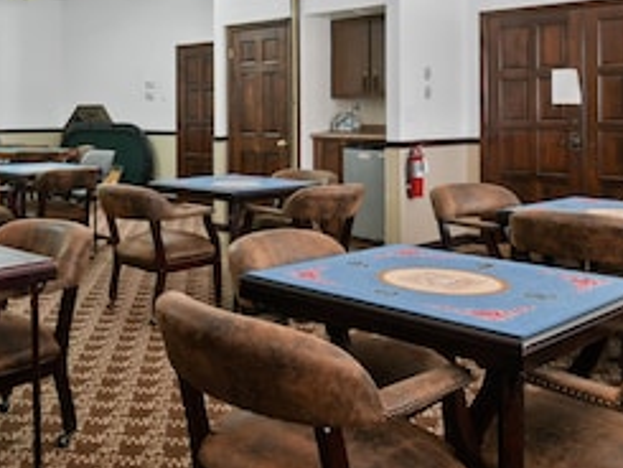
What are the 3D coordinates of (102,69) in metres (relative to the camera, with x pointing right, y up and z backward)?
(-3.00, 2.36, -10.06)

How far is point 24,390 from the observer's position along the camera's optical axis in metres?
3.21

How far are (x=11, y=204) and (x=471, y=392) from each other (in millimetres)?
3770

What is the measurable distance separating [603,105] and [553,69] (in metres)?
0.48

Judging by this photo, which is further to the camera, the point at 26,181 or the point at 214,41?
the point at 214,41

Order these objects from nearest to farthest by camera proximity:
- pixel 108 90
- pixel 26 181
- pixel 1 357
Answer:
pixel 1 357 < pixel 26 181 < pixel 108 90

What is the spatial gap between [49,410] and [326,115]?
16.6ft

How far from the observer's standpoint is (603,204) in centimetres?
433

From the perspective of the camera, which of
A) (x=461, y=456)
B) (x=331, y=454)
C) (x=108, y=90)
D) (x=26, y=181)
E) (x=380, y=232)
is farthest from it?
(x=108, y=90)

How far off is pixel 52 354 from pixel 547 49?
5496 mm

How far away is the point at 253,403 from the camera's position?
5.13 feet

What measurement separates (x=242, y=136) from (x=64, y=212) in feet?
9.71

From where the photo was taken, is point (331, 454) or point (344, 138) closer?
point (331, 454)

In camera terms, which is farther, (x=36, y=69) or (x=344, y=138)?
(x=36, y=69)

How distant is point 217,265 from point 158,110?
538 cm

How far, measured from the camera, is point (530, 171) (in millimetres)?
7063

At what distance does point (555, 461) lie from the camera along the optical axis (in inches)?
76.6

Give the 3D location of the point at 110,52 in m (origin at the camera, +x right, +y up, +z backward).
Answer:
(-2.85, 2.58, -9.92)

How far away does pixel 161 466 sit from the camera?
2.68 metres

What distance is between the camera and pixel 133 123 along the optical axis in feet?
31.9

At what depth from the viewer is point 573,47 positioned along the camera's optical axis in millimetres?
6680

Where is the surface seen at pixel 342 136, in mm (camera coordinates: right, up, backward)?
(235, 941, -7136)

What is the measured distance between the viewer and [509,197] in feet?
15.3
